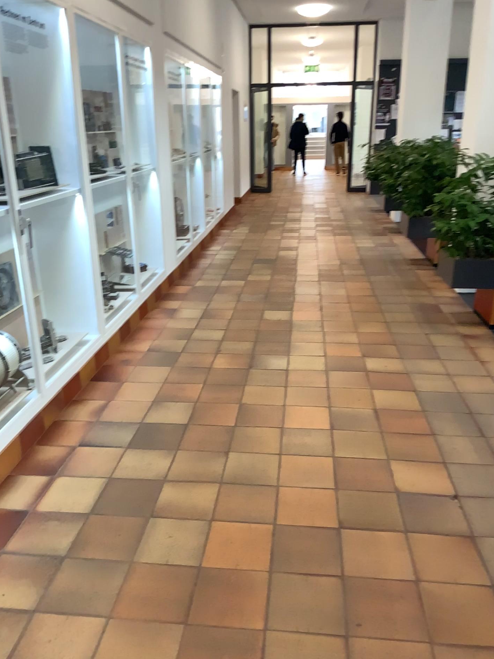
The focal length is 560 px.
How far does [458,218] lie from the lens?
4.27 metres

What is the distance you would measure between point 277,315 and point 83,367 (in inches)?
66.8

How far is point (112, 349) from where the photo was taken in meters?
3.95

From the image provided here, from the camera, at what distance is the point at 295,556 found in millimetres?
2039

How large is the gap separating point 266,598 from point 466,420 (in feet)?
5.20

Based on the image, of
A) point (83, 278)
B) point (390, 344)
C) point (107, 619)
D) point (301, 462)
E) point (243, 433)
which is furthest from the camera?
point (390, 344)

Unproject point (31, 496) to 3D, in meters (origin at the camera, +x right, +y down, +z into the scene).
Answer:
(-0.93, 0.72, 2.41)

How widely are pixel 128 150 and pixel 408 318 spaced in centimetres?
274

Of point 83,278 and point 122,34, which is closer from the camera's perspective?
point 83,278

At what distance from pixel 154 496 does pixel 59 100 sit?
2.38 meters

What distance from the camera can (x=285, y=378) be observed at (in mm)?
3464

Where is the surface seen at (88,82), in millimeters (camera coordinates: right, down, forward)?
(-1248, -1951, 4368)

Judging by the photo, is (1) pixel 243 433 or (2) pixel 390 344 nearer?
(1) pixel 243 433

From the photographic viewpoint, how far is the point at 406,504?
2307mm

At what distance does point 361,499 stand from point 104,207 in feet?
11.1

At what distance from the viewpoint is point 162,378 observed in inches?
137

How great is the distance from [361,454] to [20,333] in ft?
6.07

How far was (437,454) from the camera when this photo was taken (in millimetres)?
2641

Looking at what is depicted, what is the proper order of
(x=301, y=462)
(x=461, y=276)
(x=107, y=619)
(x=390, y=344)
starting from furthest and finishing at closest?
(x=461, y=276), (x=390, y=344), (x=301, y=462), (x=107, y=619)

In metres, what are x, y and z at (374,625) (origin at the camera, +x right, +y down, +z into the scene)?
(0.40, 0.93, 1.76)

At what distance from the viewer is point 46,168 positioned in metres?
3.24

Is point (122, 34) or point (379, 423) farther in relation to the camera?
point (122, 34)

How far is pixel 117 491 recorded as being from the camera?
2429 mm
